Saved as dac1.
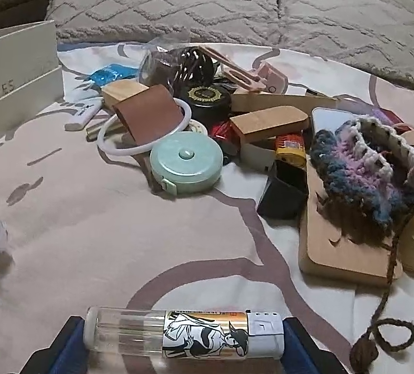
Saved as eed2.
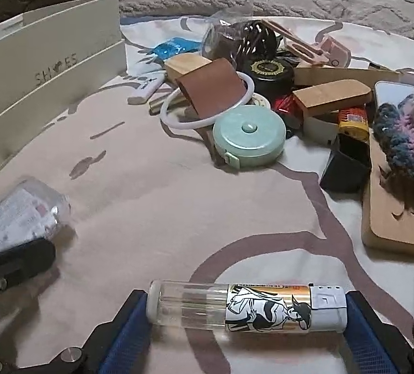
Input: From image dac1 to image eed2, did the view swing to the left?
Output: yes
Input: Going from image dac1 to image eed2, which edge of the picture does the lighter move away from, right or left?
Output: left
